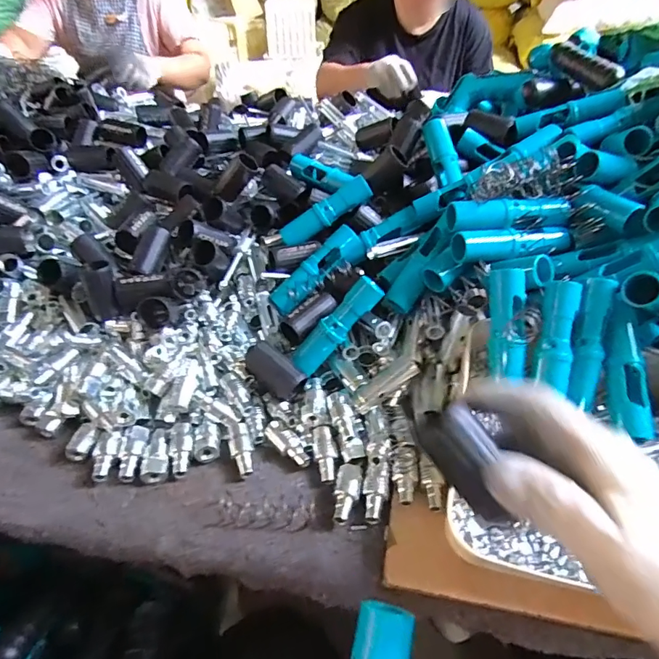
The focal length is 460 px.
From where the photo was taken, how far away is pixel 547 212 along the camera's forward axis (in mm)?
454

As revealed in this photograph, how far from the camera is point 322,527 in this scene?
15.08 inches

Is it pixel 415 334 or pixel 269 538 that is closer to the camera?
pixel 269 538

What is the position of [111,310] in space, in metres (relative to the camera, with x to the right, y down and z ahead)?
(-0.247, -0.021, 0.519)

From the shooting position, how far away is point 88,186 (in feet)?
2.12

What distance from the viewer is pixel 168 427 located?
0.46 metres

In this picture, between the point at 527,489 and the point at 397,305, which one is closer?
the point at 527,489

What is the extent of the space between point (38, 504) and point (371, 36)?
4.720ft

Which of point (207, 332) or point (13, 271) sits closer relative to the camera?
point (207, 332)

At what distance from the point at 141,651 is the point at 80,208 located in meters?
0.53

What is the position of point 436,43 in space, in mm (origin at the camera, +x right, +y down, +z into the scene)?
(306, -817, 1308)

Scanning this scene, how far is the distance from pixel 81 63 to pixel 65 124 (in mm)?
1048

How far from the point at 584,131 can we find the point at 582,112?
4.0 centimetres

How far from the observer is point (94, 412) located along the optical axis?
0.44m

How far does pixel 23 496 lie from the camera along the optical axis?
40.7cm

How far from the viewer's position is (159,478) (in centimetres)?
40.9

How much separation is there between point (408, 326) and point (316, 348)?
10.1cm

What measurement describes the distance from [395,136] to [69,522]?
1.815 feet

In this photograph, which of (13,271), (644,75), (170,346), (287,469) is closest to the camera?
(287,469)

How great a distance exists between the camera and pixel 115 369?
460 mm

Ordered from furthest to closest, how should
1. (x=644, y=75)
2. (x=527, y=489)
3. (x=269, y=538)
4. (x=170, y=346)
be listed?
(x=644, y=75)
(x=170, y=346)
(x=269, y=538)
(x=527, y=489)

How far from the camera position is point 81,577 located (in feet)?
1.64

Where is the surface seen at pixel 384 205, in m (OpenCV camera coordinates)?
(0.072, -0.163, 0.602)
